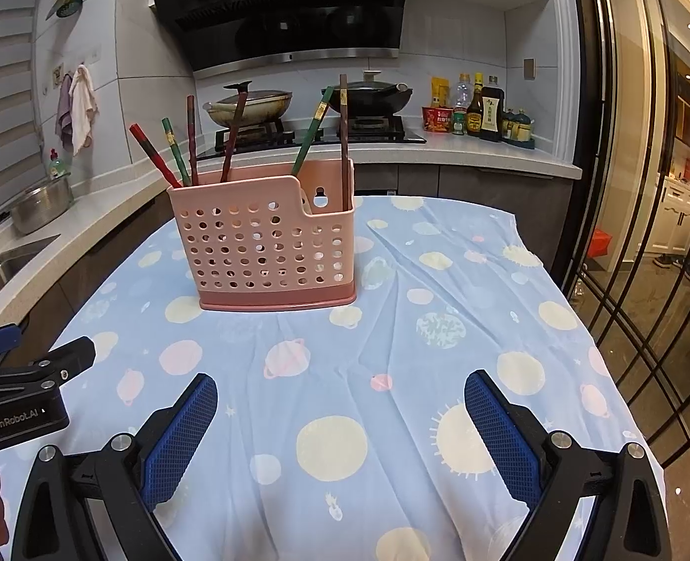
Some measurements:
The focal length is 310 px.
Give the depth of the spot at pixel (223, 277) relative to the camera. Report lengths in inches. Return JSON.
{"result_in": 12.2}

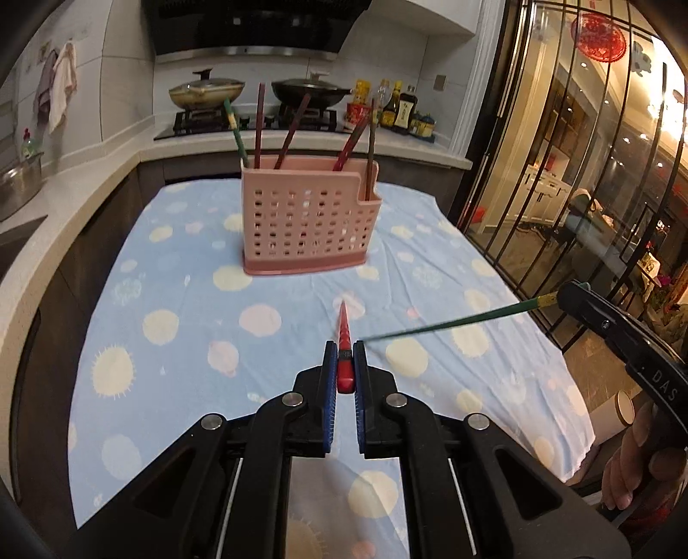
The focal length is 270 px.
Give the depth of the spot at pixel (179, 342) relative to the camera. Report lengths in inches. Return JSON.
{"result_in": 9.5}

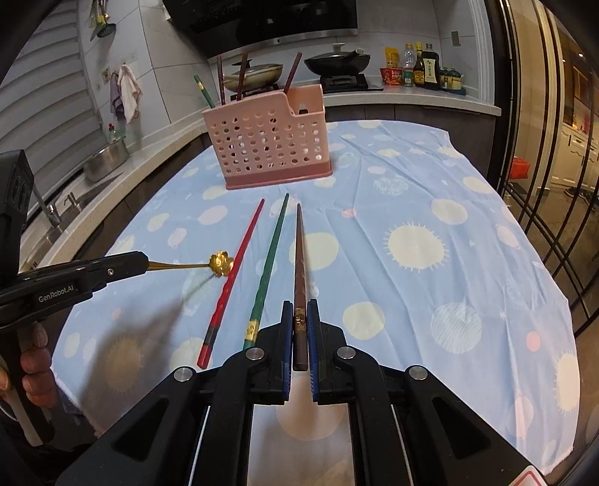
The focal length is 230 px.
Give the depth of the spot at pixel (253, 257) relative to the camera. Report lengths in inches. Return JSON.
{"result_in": 9.7}

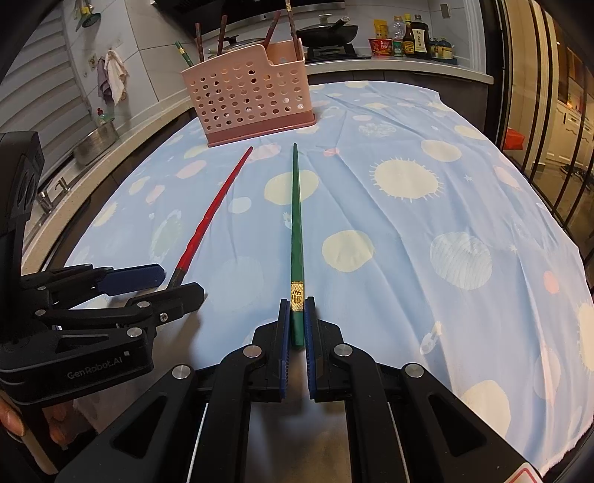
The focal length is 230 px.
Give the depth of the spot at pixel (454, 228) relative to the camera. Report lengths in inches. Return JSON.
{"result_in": 5.5}

